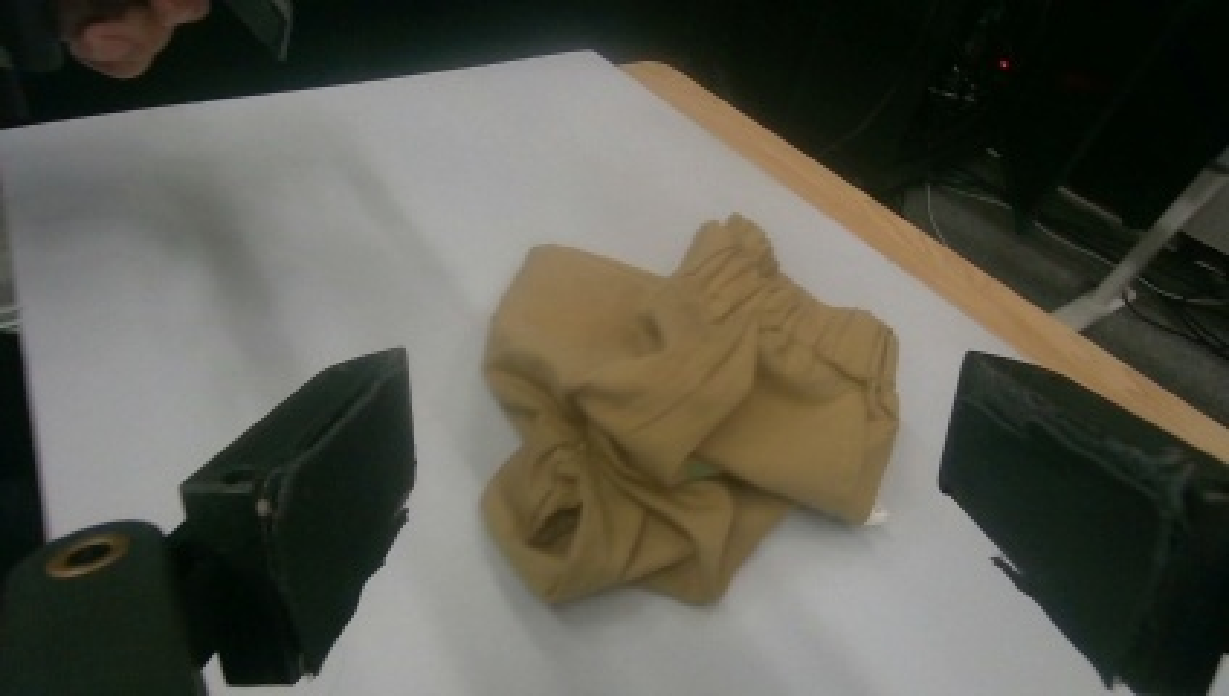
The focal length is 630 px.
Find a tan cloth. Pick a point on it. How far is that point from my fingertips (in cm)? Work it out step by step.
Where the fingertips would meet: at (662, 395), depth: about 11.2 cm
Tan cloth: at (694, 390), depth: about 24.6 cm
Forward = object depth - fingertip depth = 24.6 - 11.2 = 13.4 cm
Right of the fingertips: about 2.3 cm
Down from the fingertips: about 0.8 cm
Distance = sqrt(forward^2 + right^2 + down^2) = sqrt(13.4^2 + 2.3^2 + 0.8^2) = 13.6 cm
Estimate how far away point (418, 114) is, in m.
0.521
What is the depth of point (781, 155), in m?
0.603
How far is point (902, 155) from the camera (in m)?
1.720
